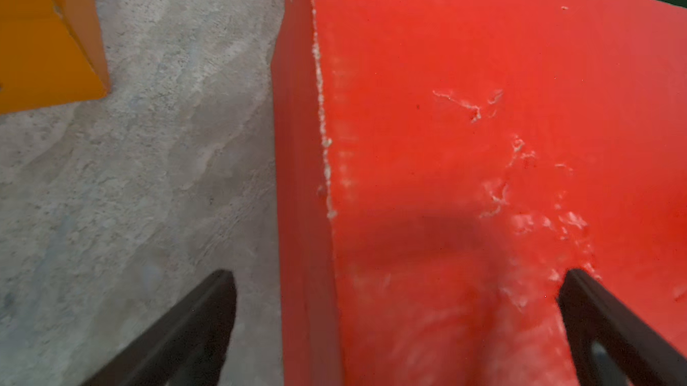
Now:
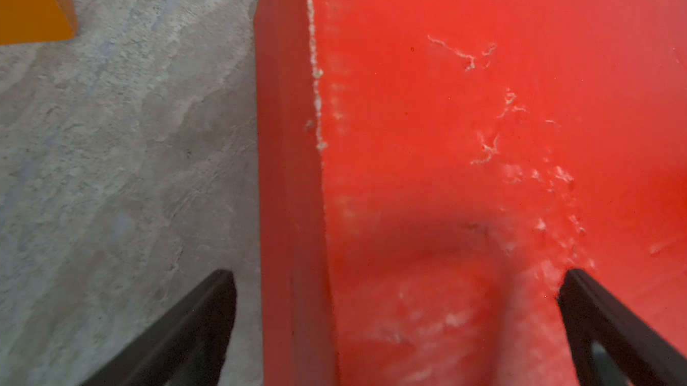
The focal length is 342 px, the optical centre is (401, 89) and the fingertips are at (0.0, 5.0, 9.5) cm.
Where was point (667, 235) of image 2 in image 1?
out of view
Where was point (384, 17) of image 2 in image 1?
[392, 78]
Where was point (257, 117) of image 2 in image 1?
[275, 161]
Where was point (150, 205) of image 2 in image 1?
[176, 252]
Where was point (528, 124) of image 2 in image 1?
[537, 171]
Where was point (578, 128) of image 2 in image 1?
[591, 169]
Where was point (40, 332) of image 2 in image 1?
[77, 381]
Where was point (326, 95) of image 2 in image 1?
[335, 164]
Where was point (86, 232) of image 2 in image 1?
[118, 282]
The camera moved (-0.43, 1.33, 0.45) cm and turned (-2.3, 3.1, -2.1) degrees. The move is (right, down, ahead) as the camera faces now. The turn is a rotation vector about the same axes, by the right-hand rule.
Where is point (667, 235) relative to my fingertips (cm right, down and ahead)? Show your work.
In image 1: out of view, so can't triangulate
Estimated depth: about 15.7 cm
Right of the camera: about 12.3 cm
Down from the camera: about 6.3 cm
Offset = (right, down, depth) - fingertips = (12.3, 6.3, 15.7) - (0.0, 5.0, 9.5) = (12.3, 1.3, 6.2) cm
Is that point where the fingertips would close? no
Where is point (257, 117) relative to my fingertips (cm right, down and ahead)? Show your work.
In image 1: (275, 161)
Lens distortion: small, but non-square pixels can throw off triangulation
Estimated depth: about 19.0 cm
Right of the camera: about -8.0 cm
Down from the camera: about 1.4 cm
Offset = (right, down, depth) - fingertips = (-8.0, 1.4, 19.0) - (0.0, 5.0, 9.5) = (-8.0, -3.6, 9.5) cm
Is that point where the fingertips would close? no
